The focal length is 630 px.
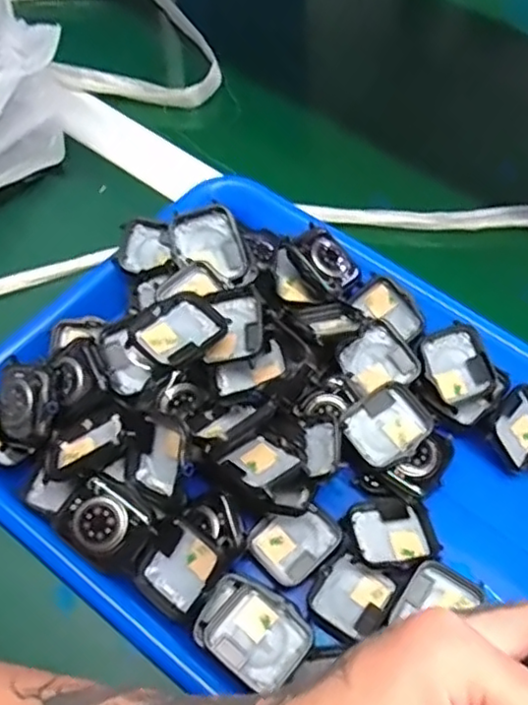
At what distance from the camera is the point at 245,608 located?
0.286m

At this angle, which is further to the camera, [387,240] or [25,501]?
[387,240]

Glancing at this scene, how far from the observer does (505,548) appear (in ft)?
1.041

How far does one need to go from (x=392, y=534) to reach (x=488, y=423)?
3.06 inches

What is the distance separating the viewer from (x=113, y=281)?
0.387 metres

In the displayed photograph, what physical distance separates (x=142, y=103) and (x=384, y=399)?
315 millimetres

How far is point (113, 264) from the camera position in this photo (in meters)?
0.387

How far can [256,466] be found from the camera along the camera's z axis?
31.4 cm

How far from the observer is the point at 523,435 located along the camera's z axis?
0.341 m

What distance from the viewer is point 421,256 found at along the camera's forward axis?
44.5cm

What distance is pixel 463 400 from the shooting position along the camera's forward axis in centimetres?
34.4

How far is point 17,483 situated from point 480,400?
249mm

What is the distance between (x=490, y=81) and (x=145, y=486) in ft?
4.901

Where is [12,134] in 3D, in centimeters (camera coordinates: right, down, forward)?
(-15.8, -13.6, 42.6)

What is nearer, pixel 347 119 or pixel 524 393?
pixel 524 393

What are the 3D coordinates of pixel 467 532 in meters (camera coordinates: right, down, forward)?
(0.109, 0.096, 0.323)

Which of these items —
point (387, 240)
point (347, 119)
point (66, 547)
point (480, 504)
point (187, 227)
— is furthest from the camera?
point (347, 119)

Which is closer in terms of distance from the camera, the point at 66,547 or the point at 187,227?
the point at 66,547

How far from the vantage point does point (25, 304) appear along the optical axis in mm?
413

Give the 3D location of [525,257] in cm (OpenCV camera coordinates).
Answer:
(18.0, -6.5, 42.9)

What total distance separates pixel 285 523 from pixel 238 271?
14.3 centimetres

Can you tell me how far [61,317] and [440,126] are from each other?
4.937 ft

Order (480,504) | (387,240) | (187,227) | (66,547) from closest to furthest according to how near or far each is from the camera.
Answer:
(66,547) < (480,504) < (187,227) < (387,240)
